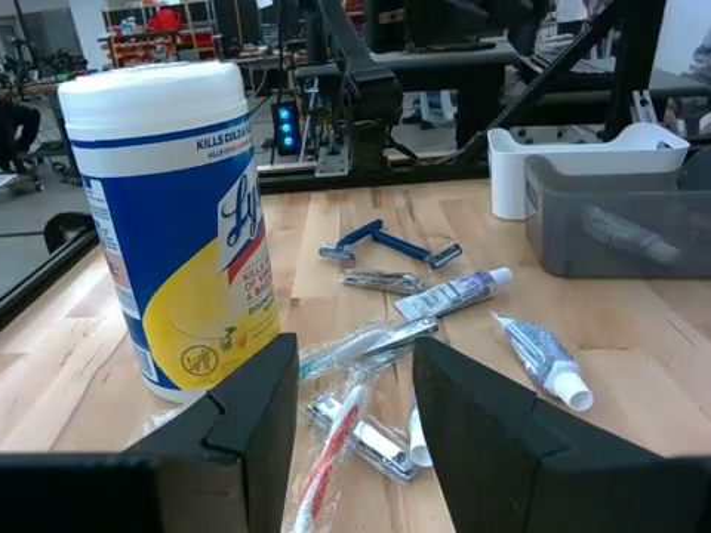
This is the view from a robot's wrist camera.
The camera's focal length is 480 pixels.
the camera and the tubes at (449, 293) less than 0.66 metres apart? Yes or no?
Yes.
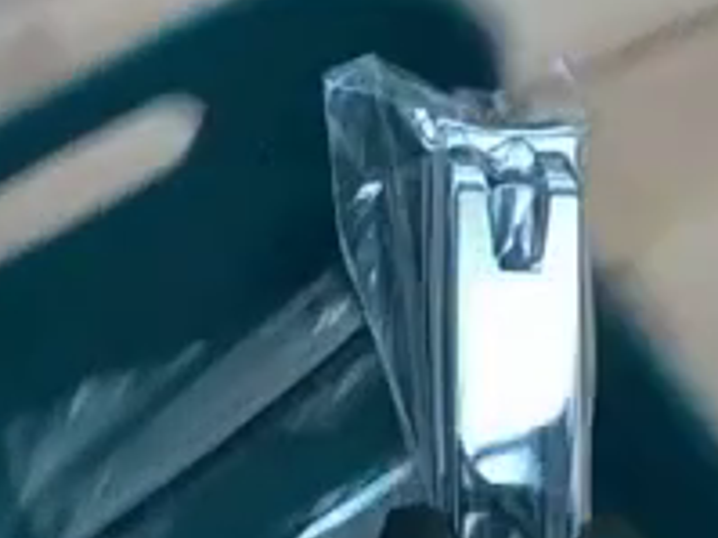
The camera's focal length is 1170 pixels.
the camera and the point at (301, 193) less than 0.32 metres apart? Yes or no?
Yes.
